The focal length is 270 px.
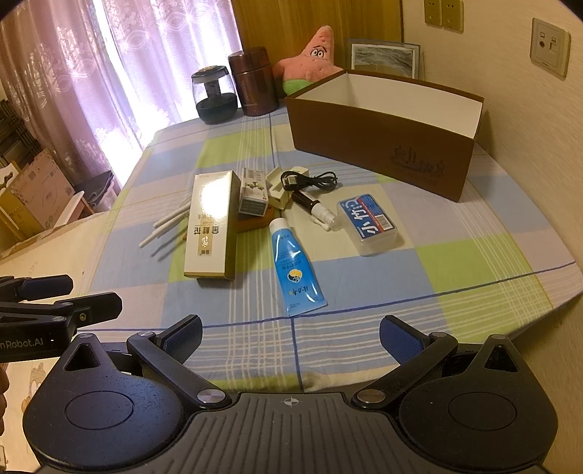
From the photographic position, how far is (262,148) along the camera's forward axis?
563 millimetres

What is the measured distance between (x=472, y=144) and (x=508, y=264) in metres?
0.172

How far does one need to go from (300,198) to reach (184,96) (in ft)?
4.908

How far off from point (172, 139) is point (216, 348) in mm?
644

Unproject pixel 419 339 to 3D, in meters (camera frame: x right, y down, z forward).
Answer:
(0.050, 0.033, 0.093)

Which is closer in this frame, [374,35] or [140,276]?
[140,276]

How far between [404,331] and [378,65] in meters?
0.793

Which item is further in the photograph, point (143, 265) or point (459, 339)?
point (143, 265)

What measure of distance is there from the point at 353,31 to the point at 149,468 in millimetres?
919

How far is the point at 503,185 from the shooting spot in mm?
383

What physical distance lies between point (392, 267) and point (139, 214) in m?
0.469

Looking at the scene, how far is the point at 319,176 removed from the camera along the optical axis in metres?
0.422

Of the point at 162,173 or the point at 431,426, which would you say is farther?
the point at 162,173

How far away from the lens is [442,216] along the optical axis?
14.29 inches

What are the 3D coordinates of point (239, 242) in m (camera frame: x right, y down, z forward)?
(-0.073, -0.016, 0.394)

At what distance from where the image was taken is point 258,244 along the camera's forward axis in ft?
1.272

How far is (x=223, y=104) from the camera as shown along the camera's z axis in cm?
66.1

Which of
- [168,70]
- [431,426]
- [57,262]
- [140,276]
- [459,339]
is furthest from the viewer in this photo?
[168,70]

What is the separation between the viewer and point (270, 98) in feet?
2.210

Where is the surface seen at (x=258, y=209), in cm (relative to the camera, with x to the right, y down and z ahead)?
(-4.5, -6.1, 37.8)

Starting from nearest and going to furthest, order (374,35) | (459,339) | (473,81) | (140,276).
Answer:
(459,339), (140,276), (473,81), (374,35)

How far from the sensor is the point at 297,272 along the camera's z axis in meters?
0.335

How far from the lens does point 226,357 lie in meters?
0.284
